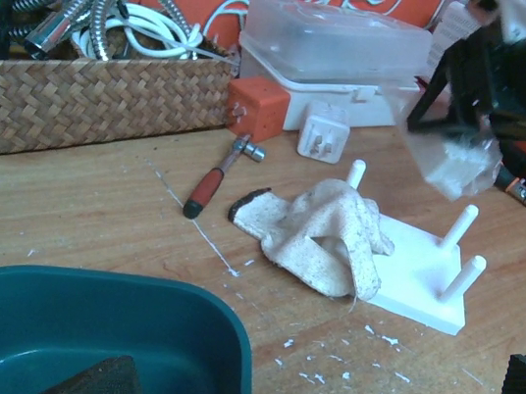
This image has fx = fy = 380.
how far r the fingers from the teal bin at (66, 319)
Distance is 20 cm.
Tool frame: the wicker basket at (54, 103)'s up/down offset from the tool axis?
Roughly 4 cm up.
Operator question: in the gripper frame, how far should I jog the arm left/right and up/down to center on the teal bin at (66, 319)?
Go 15 cm left and 7 cm down.
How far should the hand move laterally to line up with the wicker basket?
Just about 24 cm left.
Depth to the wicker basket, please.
I'd say 34 cm.
